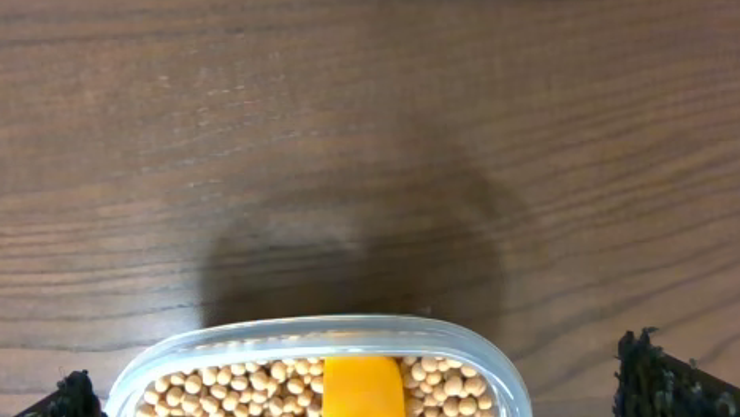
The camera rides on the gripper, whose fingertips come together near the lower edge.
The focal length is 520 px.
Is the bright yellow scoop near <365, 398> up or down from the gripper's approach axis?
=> Down
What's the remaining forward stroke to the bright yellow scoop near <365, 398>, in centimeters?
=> Approximately 7 cm
